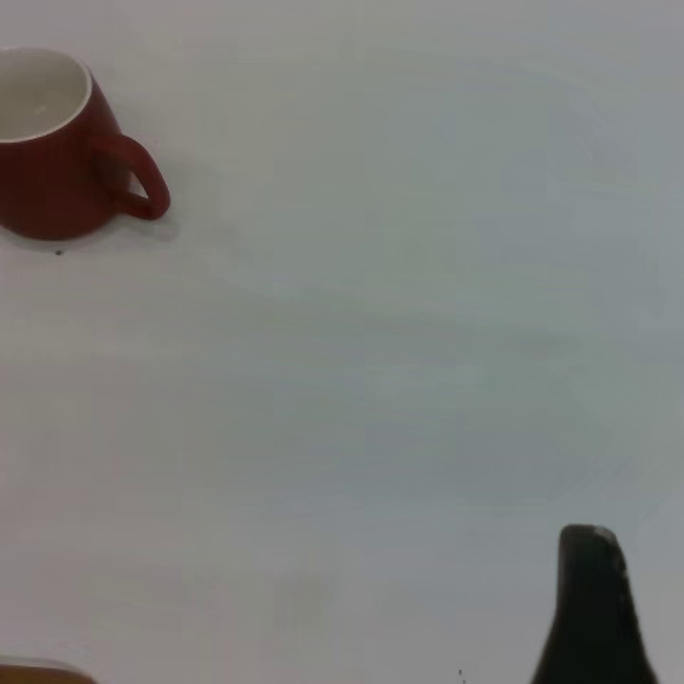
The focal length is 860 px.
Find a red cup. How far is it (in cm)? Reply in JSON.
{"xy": [57, 150], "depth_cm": 48.3}
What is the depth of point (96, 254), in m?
0.550
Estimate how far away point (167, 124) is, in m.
0.607
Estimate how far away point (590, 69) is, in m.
0.671
